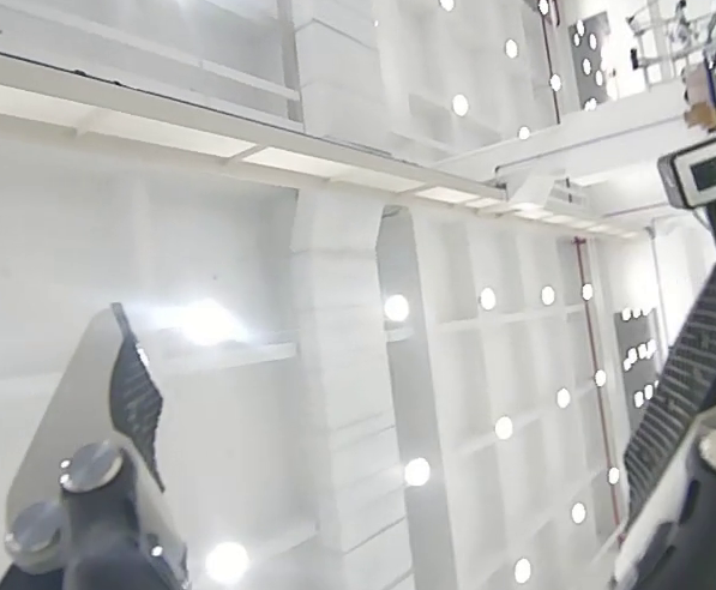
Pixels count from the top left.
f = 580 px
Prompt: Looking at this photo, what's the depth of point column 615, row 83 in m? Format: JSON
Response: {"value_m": 5.75}

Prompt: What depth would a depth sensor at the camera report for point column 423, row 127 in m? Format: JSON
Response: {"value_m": 4.55}

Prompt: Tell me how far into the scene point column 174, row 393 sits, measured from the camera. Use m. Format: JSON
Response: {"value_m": 3.03}

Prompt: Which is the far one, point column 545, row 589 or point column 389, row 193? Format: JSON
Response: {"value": "point column 545, row 589"}

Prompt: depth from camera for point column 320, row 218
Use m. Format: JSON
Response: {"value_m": 3.65}

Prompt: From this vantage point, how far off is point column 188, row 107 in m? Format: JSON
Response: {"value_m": 2.84}

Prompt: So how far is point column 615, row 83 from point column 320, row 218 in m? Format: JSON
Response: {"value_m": 4.00}

